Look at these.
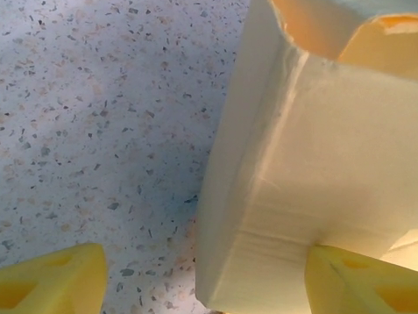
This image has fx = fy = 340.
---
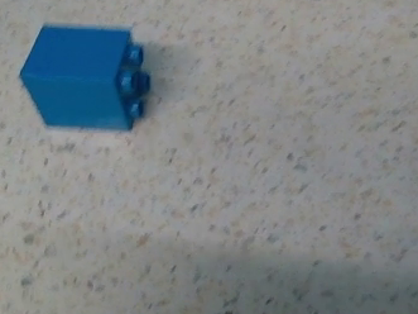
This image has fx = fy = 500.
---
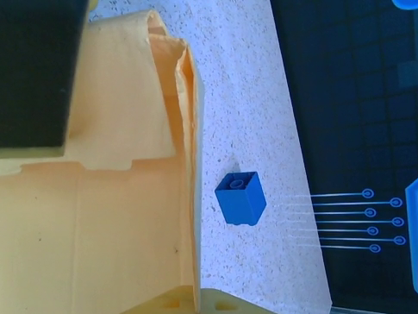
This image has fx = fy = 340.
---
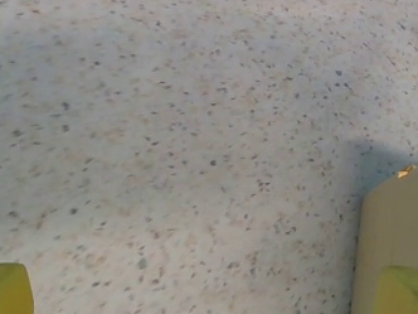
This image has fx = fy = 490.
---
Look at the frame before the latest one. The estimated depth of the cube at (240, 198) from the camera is 11.9 inches.
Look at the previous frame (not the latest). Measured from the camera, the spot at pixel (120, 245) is 5.1 inches away.
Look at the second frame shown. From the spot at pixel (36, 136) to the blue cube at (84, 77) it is 1.7 inches.
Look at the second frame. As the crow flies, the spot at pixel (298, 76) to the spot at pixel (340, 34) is 1.5 inches.
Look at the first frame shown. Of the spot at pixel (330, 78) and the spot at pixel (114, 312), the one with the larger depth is the spot at pixel (114, 312).
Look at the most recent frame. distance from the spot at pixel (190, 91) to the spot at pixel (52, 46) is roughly 3.0 inches
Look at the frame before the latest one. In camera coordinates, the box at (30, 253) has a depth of 5.5 inches.
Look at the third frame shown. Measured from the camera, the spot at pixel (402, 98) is 19.1 inches away.
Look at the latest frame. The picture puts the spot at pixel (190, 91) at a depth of 10.5 inches.
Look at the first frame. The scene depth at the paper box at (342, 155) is 2.9 inches.
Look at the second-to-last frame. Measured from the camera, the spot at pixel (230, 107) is 13.9 inches away.
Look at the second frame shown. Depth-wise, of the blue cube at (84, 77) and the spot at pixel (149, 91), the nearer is the blue cube at (84, 77).
